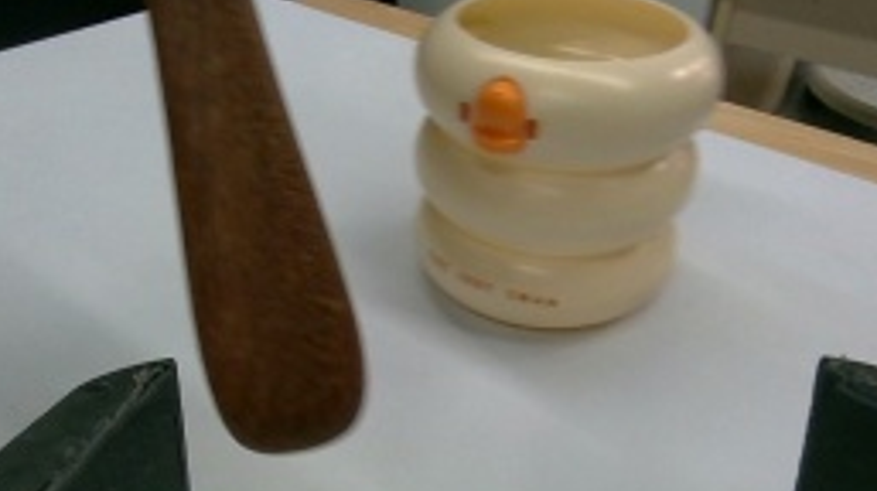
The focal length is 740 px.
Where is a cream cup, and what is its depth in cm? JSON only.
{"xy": [568, 73], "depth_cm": 21.7}
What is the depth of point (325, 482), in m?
0.225
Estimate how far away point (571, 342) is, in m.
0.276
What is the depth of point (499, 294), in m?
0.265
